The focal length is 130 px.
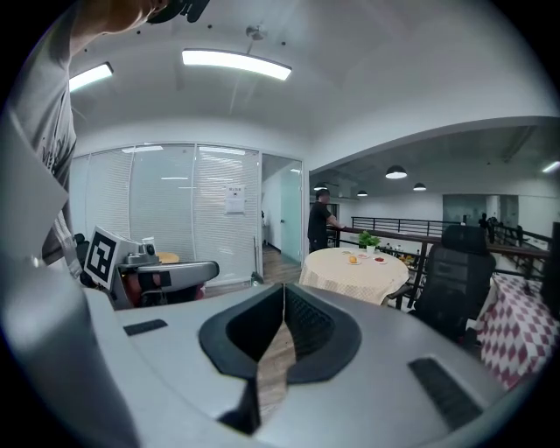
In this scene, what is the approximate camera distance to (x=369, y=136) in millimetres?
1481

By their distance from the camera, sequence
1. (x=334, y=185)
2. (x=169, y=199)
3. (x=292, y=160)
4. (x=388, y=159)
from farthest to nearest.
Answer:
(x=334, y=185), (x=388, y=159), (x=292, y=160), (x=169, y=199)

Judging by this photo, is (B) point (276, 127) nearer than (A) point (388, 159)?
Yes

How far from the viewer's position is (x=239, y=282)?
7.170 ft

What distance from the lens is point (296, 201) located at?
2904mm

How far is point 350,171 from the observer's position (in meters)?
5.867

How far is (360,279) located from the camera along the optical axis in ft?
2.725

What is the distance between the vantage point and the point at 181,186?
1724 millimetres

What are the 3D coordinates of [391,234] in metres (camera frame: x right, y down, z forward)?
(1.392, 0.178, 1.413)

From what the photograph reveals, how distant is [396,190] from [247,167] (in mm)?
6955

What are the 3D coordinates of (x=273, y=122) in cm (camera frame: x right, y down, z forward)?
(-21.1, -199.7, 232.7)

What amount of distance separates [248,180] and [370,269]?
7.085ft

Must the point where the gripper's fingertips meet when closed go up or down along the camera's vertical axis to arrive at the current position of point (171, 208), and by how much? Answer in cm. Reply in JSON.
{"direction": "up", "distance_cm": 23.4}

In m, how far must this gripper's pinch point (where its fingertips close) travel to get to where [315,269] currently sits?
1.085

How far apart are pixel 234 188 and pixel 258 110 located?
170.6cm

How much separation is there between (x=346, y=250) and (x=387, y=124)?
69.15 inches

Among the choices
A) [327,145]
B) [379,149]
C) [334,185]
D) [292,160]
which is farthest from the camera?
[334,185]

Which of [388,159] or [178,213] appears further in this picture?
[388,159]

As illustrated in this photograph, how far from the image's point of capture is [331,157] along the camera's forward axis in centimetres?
220.3

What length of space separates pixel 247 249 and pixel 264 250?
212.4 centimetres

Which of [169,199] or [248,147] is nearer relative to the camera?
[169,199]

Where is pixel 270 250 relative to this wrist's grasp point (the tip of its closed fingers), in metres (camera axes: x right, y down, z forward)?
(-0.423, 0.960, 4.180)

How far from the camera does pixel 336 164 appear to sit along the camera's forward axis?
2.267m

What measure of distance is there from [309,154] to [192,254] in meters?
3.015

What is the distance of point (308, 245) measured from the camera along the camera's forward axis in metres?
2.766

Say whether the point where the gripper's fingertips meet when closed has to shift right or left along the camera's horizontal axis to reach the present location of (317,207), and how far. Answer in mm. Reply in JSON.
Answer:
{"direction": "right", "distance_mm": 556}

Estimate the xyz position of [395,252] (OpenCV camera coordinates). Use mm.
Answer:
(1439, 413, 1359)
